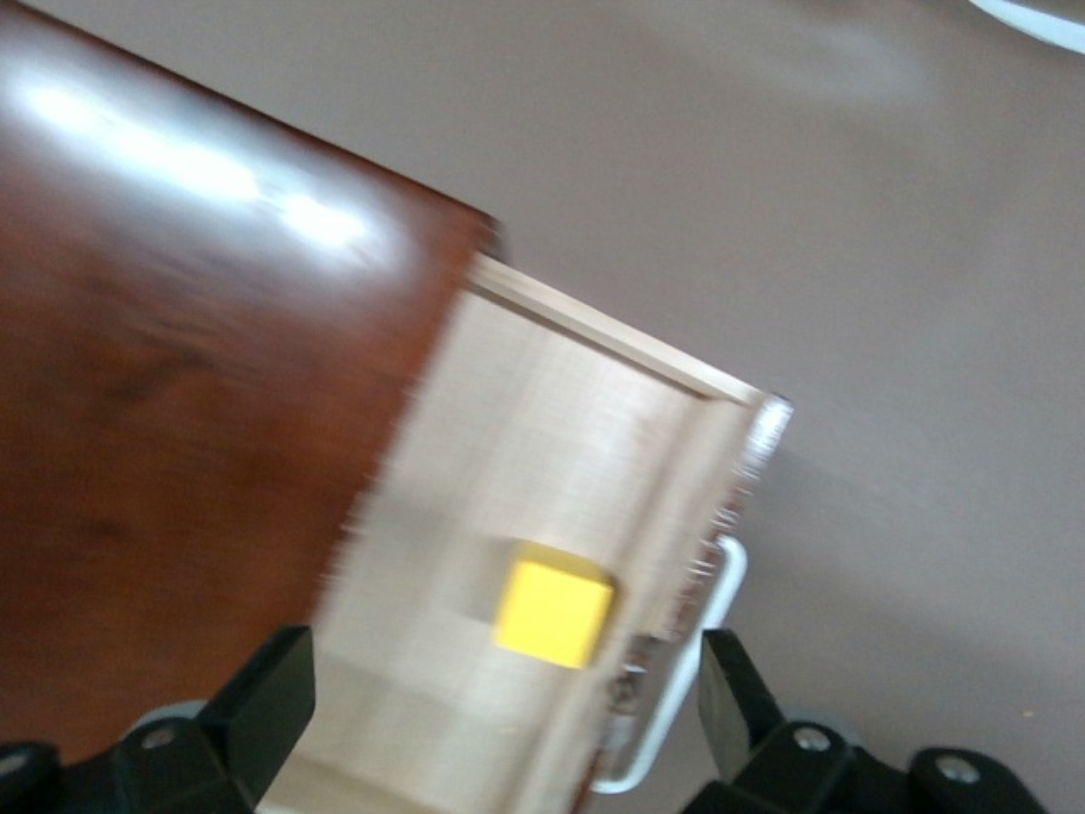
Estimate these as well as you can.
Judging by eye, the block is 0.35 metres from the camera.
The block is roughly 0.06 metres across.
